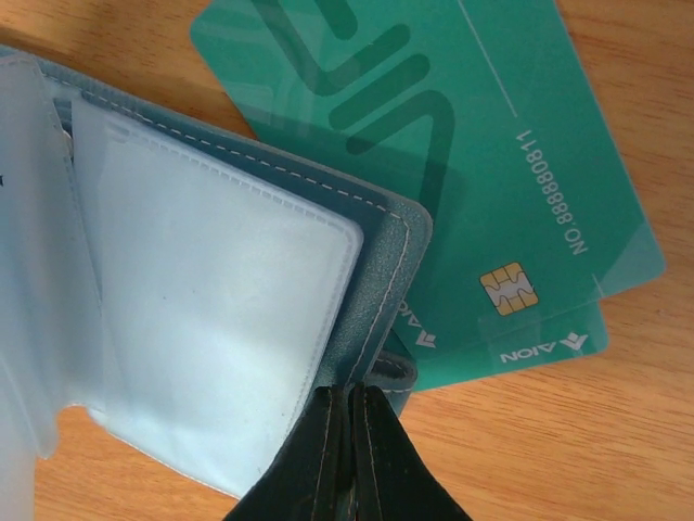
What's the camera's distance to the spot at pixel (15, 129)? 3.2 in
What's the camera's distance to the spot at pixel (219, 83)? 3.2 in
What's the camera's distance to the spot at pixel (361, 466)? 2.5 in
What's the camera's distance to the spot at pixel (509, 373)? 4.0 in
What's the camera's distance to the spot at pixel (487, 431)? 4.3 in
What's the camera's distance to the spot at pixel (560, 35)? 2.6 in
